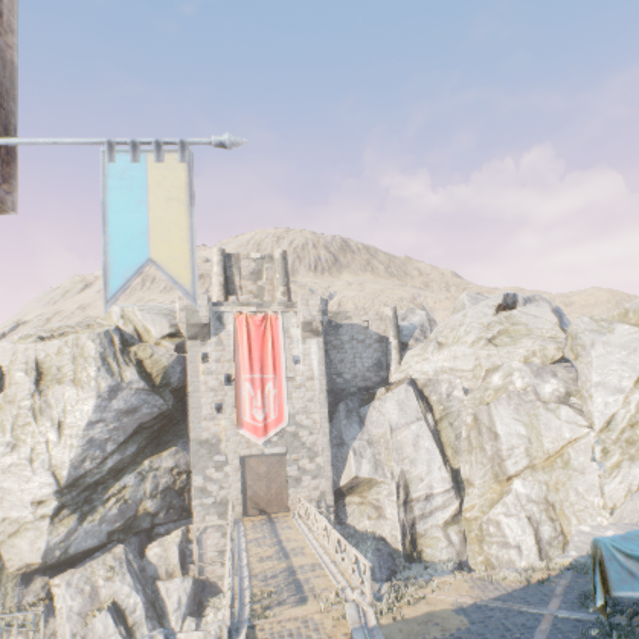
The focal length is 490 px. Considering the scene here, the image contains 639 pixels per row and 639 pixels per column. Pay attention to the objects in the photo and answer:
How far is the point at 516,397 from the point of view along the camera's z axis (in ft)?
98.2

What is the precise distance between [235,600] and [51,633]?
1776 cm

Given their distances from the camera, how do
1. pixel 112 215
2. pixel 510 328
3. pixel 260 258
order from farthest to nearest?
pixel 260 258 → pixel 510 328 → pixel 112 215

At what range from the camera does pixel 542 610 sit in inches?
489

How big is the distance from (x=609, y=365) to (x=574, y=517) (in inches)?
367

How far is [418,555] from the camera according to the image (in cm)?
2930

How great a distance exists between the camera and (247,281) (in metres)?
40.4

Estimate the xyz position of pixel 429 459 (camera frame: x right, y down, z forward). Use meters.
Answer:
(7.66, 9.78, 32.07)

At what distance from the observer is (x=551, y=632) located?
11211 millimetres

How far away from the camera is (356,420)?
35.9 meters

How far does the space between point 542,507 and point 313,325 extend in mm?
18829

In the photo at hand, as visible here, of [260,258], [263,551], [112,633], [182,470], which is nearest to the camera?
[263,551]

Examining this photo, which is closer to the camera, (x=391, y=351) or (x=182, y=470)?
(x=182, y=470)

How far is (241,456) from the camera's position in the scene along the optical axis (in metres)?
32.5

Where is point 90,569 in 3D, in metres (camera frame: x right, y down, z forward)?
(-13.19, 14.84, 29.17)

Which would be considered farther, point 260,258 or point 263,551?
point 260,258

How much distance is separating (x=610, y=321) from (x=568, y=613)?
941 inches

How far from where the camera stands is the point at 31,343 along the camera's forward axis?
3586cm

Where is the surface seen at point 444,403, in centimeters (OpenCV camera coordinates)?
(936, 633, 3467)

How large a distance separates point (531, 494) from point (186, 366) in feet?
78.6

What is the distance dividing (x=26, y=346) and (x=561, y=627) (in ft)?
118

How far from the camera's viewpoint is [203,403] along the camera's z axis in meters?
32.7

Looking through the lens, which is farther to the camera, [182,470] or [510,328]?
[510,328]
